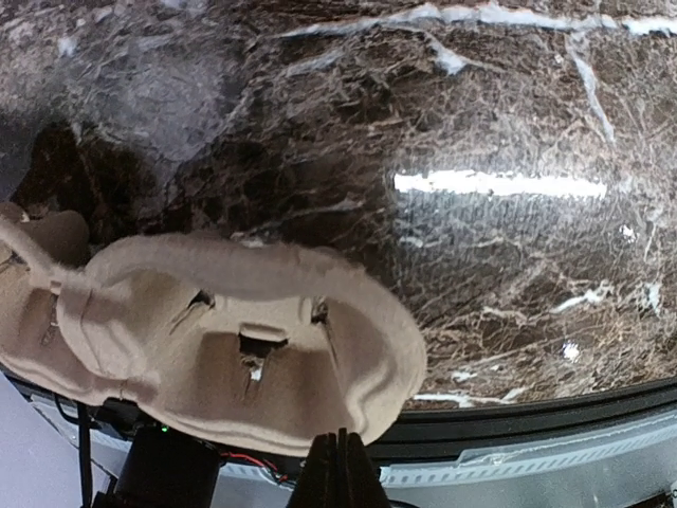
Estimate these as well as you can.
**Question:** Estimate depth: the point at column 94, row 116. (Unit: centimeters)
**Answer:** approximately 10.3 centimeters

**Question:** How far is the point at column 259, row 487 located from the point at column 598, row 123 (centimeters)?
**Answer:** approximately 36.0 centimeters

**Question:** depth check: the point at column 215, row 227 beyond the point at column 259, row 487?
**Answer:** no

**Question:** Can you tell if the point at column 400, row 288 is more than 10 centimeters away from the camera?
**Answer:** yes

